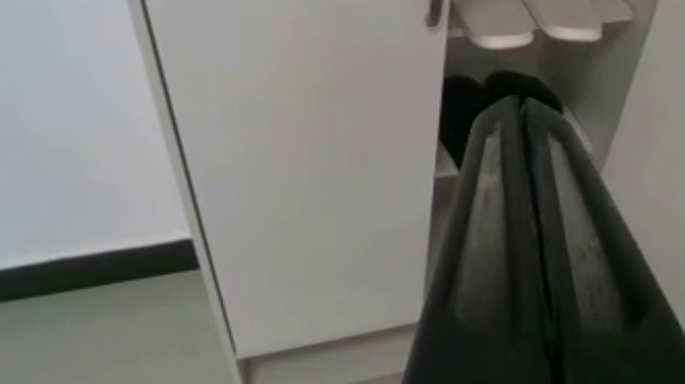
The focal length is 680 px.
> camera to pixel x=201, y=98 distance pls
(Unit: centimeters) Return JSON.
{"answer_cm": 41.8}
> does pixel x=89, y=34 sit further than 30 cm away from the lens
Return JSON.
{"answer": true}
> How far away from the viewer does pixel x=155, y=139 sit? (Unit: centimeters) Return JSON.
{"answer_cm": 69.2}
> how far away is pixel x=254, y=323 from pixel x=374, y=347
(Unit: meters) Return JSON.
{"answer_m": 0.179}
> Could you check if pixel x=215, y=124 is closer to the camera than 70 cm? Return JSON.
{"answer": true}
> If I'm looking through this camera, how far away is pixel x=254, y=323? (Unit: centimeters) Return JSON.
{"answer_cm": 59.6}
